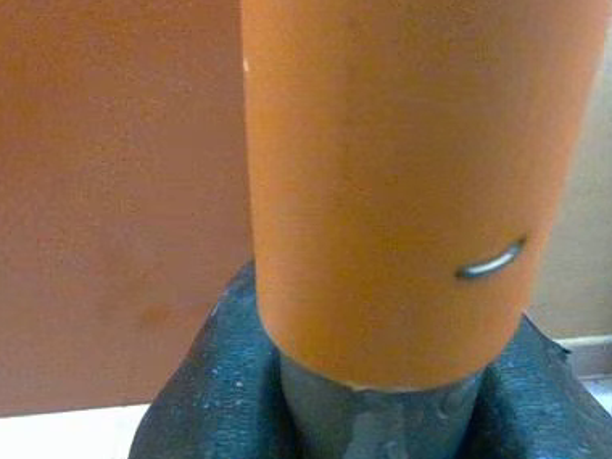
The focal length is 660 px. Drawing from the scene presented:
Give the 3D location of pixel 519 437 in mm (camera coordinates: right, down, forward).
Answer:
(20, 20, 62)

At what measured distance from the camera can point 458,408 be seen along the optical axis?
0.209ft

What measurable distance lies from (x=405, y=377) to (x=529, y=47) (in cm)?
2.9

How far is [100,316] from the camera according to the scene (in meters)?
0.94

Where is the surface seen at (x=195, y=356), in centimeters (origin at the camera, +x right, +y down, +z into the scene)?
(-1.2, 1.4, 7.1)

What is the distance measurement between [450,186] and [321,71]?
0.047ft

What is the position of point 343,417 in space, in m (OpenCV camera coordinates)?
(0.004, 0.018, 0.063)

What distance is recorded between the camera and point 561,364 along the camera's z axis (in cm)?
7.0

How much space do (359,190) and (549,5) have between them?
20 mm

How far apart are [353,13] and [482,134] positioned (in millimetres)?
14

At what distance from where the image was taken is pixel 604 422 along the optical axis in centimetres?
6.4

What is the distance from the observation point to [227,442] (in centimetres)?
6.0

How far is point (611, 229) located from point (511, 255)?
965 mm

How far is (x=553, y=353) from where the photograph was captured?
71 millimetres

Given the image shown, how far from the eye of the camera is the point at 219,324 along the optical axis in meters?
0.07

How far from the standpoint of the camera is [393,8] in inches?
1.87

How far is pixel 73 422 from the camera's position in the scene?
3.355ft
